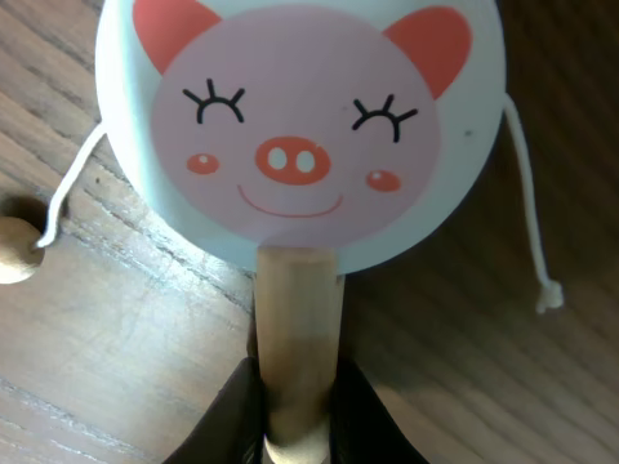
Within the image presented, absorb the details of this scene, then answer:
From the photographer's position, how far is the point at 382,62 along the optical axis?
0.05 metres

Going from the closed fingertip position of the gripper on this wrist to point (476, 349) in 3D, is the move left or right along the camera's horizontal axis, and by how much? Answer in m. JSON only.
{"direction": "right", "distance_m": 0.041}

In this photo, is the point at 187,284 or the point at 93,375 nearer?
the point at 187,284

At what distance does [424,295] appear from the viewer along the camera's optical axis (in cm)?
8.2

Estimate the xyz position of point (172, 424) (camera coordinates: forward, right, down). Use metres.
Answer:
(0.115, -0.039, 0.054)

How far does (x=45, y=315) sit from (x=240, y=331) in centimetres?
4.5

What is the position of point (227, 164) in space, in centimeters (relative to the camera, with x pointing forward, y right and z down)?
(6.2, -1.2, -1.0)

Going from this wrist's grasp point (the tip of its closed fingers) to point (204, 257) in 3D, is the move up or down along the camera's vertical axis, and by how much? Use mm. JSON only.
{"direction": "up", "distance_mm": 29}

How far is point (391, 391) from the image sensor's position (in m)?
0.10

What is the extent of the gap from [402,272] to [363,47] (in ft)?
0.14

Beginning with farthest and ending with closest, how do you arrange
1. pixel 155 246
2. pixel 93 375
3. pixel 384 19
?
pixel 93 375, pixel 155 246, pixel 384 19

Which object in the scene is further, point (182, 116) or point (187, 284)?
point (187, 284)

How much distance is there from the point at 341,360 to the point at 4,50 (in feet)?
0.27

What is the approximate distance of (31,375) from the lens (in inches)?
4.16

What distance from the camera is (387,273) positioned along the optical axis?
7.9 cm

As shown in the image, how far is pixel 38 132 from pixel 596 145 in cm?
8.6

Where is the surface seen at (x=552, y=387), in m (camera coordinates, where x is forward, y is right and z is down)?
(0.096, 0.055, 0.035)

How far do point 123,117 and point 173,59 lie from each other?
1.2 cm

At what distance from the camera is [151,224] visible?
0.246 feet

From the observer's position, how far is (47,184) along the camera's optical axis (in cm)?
7.1

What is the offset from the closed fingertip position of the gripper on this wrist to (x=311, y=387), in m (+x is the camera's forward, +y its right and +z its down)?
(-0.015, 0.006, -0.004)

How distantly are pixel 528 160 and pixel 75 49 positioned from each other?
0.225 ft

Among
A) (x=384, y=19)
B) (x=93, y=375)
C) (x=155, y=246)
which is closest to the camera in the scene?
(x=384, y=19)

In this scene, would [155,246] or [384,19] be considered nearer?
[384,19]

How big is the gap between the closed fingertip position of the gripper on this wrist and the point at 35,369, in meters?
0.07

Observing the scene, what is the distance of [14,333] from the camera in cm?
9.6

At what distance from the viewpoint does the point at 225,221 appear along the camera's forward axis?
0.223ft
